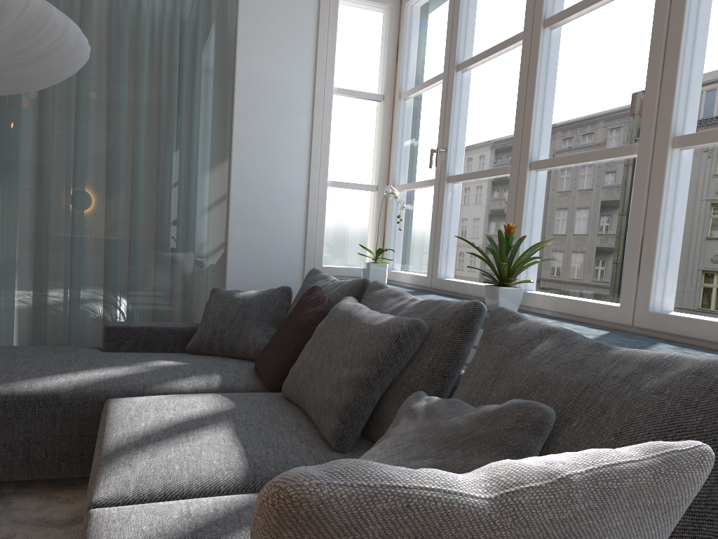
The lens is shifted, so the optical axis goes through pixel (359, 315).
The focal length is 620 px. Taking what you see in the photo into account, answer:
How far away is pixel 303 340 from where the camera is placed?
2.42 metres

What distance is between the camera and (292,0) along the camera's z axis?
3.44 meters

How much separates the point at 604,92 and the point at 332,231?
1365cm

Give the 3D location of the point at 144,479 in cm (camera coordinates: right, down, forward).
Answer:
(-52, 39, 150)

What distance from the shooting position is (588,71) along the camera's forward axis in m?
24.2

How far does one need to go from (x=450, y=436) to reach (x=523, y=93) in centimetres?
173

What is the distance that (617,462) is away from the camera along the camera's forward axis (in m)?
0.60

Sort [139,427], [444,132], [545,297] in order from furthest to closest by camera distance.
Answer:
[444,132] > [545,297] > [139,427]

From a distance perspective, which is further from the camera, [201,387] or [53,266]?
[53,266]

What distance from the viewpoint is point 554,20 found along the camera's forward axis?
7.58 ft

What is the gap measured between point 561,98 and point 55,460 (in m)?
26.2

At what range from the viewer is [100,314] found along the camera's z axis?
10.9 feet

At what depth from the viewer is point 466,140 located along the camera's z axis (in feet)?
88.1

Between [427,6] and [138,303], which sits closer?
[138,303]

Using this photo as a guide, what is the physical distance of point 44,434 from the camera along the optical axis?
88.0 inches

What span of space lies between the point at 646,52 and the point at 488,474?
87.5ft

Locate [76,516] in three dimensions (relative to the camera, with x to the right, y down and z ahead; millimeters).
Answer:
(-986, 699, 2160)

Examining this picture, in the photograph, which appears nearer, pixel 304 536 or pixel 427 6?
pixel 304 536

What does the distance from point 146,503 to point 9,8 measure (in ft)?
4.42

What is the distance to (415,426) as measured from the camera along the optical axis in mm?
1341

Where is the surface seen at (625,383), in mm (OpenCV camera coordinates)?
(468, 118, 1087)

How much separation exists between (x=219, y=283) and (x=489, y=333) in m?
2.28

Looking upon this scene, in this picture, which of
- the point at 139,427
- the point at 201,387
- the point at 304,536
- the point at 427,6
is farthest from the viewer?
the point at 427,6
